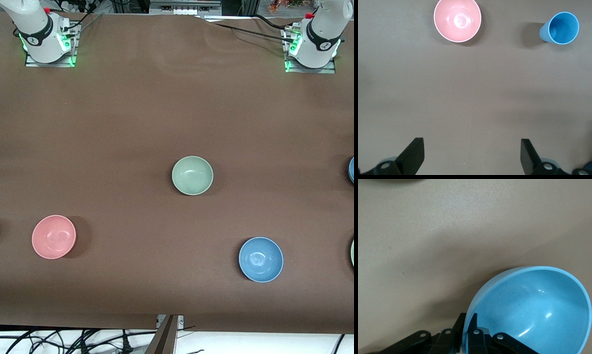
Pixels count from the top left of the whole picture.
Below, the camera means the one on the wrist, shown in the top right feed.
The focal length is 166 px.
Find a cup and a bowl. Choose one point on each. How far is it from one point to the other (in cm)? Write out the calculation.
Cup: pixel (562, 27), depth ≈ 49.4 cm
Bowl: pixel (457, 17), depth ≈ 50.6 cm
Gap in the image plane ≈ 32.1 cm
Depth gap = 50.6 - 49.4 = 1.2 cm
Distance = √(gap in the image plane² + depth gap²) = √(32.1² + 1.2²) = 32.1 cm
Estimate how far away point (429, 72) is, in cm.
55.0
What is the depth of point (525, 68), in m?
0.55
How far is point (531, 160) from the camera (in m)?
0.11
